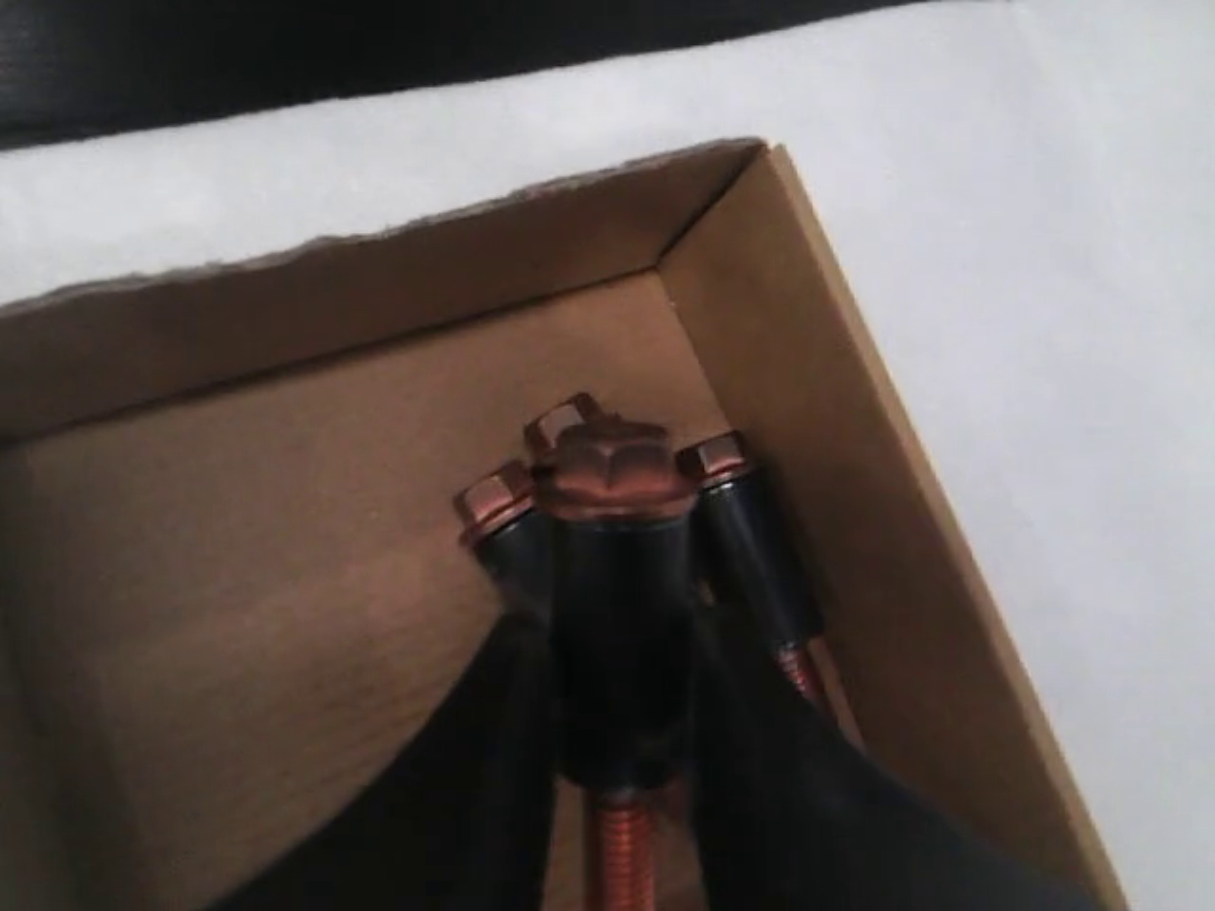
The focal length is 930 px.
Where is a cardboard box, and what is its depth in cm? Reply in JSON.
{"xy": [247, 602], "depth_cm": 16.9}
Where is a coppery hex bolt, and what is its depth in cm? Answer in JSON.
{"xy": [714, 460], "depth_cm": 18.9}
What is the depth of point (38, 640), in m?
0.157
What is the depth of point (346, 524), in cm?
17.8
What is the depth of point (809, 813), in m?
0.072
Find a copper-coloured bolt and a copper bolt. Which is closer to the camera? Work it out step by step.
Copper-coloured bolt: at (500, 498), depth ≈ 17.6 cm
Copper bolt: at (617, 820), depth ≈ 11.0 cm
Compare the depths: 11.0 < 17.6
Answer: copper bolt
